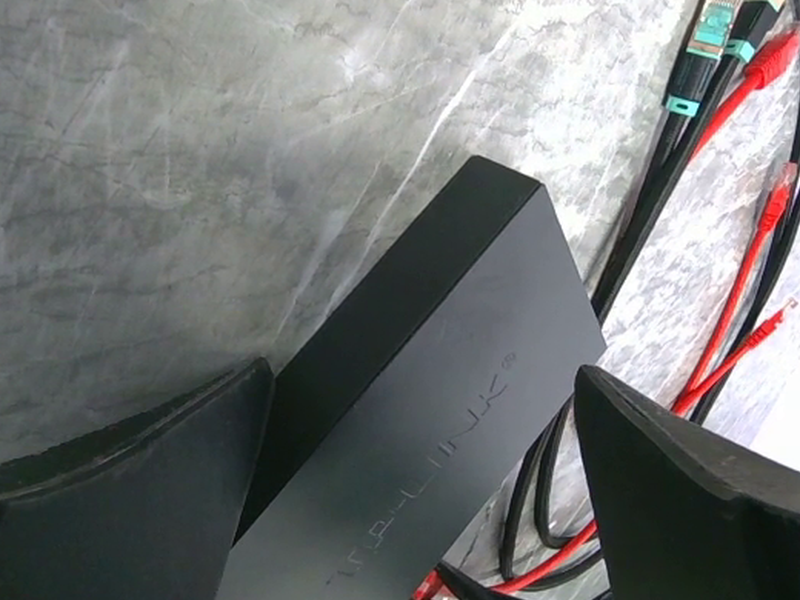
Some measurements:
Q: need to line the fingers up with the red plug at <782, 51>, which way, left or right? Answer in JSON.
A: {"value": "right"}
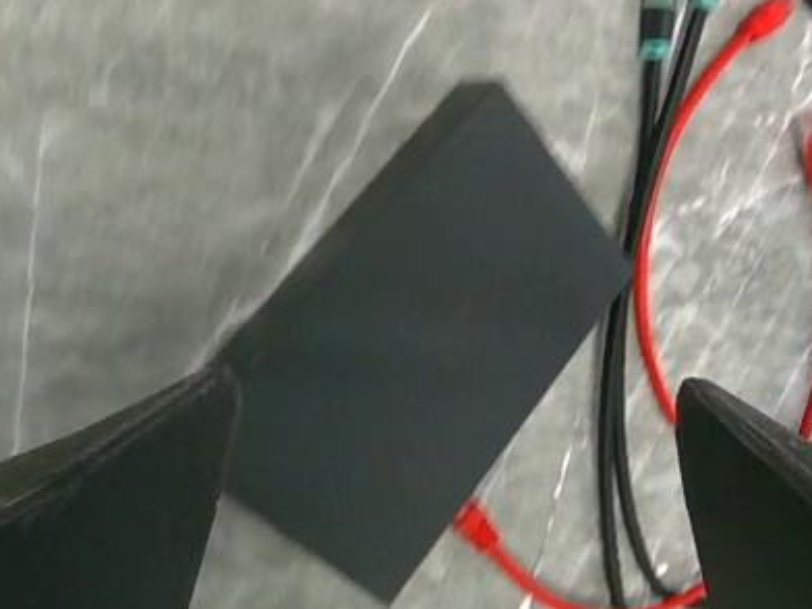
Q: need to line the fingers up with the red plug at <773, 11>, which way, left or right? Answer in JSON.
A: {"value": "right"}
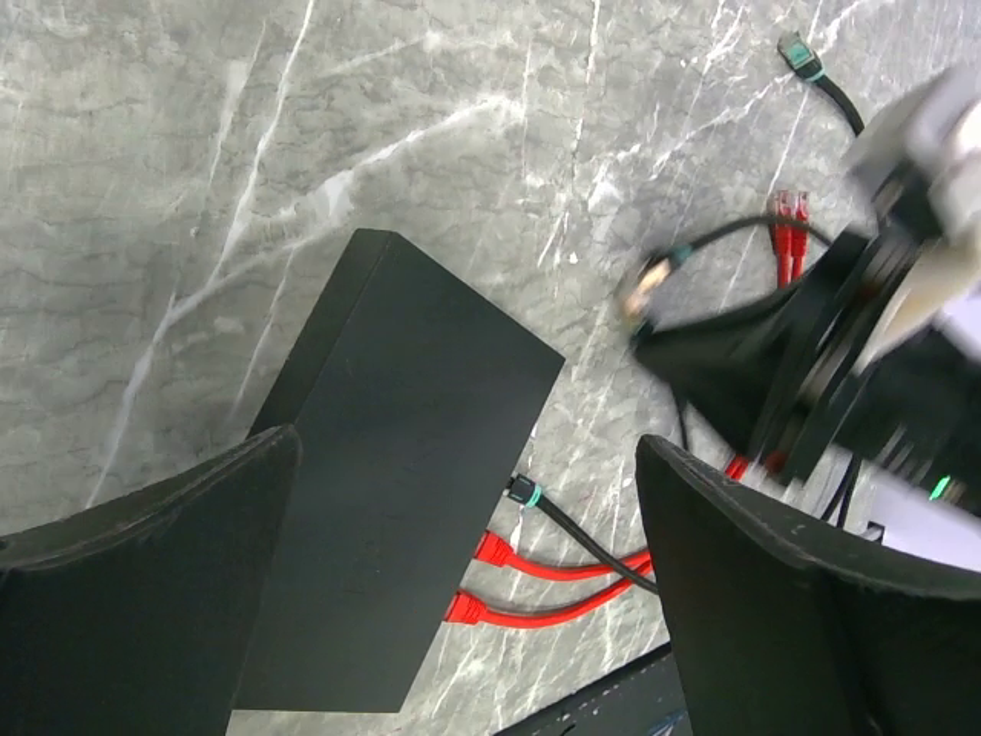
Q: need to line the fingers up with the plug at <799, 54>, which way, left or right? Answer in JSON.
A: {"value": "right"}
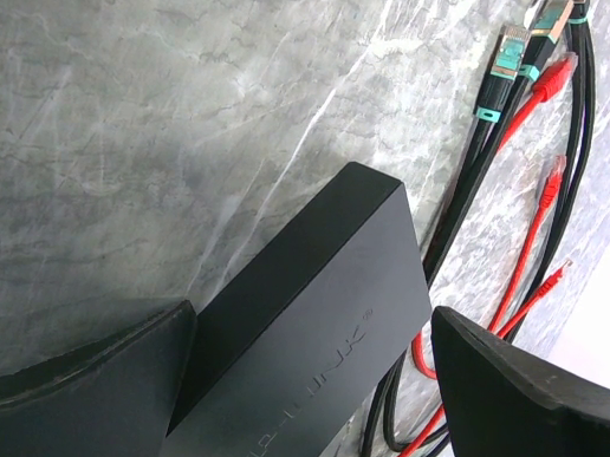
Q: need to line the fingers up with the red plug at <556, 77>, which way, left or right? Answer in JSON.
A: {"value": "right"}
